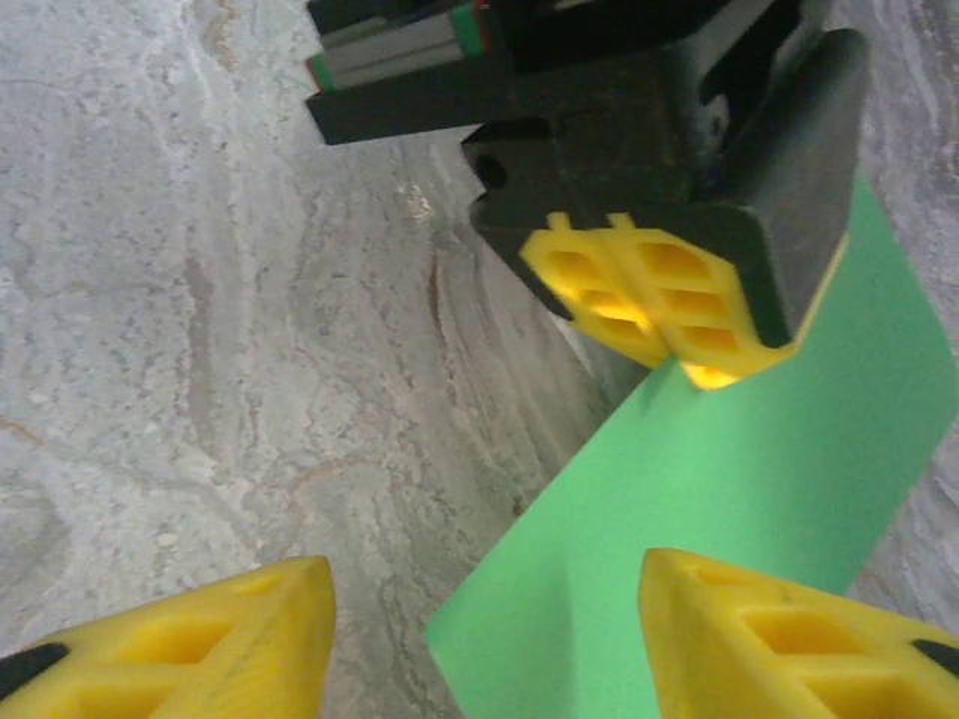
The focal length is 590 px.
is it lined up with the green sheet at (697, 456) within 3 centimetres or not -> no
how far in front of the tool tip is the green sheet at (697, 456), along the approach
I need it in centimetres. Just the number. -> 4.1
